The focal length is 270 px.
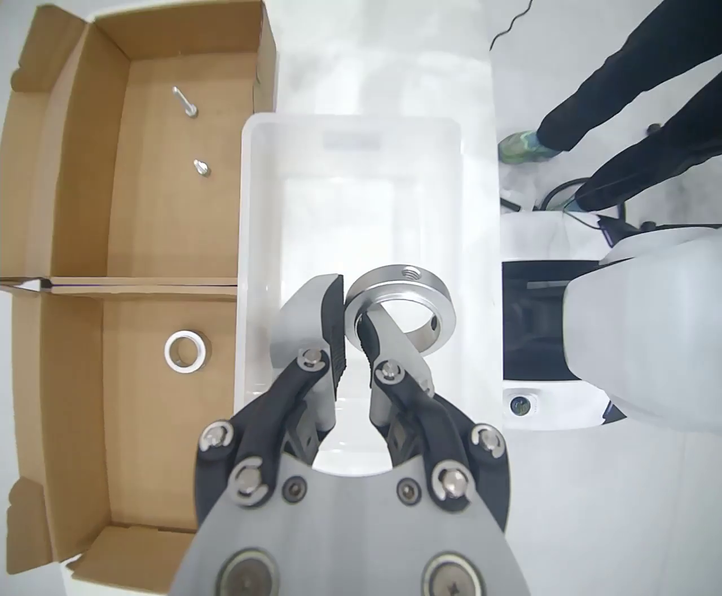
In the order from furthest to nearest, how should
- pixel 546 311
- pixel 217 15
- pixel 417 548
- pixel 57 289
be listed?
pixel 546 311 → pixel 217 15 → pixel 57 289 → pixel 417 548

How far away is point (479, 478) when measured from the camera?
0.212 feet

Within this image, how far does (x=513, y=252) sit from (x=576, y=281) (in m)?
0.343

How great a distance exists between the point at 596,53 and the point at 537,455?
1.825 m

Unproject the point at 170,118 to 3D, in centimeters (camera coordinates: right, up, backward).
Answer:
(-23.1, 23.3, -32.6)

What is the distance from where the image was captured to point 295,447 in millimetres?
77

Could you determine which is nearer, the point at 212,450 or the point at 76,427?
the point at 212,450

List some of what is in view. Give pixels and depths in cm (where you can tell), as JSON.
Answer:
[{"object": "clear tray", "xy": [350, 120]}, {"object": "cardboard box", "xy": [159, 236], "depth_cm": 32.2}, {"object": "white ring", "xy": [183, 350]}, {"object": "metal ring", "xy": [407, 294]}]

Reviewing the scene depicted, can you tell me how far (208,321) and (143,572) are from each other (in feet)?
0.929

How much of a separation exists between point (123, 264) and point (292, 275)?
211 mm

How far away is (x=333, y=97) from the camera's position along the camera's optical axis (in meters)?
0.333

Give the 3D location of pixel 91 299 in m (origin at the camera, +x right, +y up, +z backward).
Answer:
(-0.311, 0.002, -0.306)

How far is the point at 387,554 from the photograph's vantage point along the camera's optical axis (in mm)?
49

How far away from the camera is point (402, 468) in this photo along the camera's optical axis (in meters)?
0.063

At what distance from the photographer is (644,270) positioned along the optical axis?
264 mm

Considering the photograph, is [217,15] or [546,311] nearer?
[217,15]

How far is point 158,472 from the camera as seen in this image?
1.028ft

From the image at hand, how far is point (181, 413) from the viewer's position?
1.034 feet
